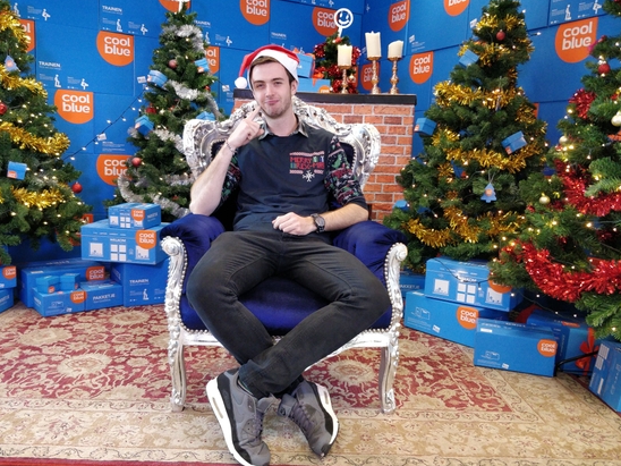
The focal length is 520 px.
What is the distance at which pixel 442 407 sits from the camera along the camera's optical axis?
2.19 metres

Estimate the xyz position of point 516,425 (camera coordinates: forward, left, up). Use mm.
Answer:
(2061, -816, -765)

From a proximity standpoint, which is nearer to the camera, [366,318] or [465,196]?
[366,318]

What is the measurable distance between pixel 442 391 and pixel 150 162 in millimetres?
2795

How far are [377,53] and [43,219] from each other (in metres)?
2.59

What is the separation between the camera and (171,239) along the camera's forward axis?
200cm

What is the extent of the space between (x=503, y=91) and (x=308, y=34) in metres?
2.78

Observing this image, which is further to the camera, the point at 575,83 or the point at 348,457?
the point at 575,83

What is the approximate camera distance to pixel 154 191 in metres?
3.92

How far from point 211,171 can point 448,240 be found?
68.1 inches

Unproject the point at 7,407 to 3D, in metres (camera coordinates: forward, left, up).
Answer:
(2.04, 1.20, -0.69)

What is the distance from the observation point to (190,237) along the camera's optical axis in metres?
2.06

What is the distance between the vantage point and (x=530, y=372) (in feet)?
8.49

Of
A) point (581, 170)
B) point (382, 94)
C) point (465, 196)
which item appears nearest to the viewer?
point (581, 170)

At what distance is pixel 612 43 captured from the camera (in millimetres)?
2423

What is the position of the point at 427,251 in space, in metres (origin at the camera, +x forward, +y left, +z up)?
(3.48, -0.78, -0.12)

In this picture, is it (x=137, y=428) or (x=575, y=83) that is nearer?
(x=137, y=428)

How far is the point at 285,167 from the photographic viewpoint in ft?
7.48

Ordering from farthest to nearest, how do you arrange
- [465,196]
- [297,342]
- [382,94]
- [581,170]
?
[382,94], [465,196], [581,170], [297,342]

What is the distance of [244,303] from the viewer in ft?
6.26

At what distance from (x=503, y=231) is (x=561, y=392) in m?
1.05

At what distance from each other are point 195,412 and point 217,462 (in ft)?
1.22

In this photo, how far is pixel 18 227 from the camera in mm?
3266
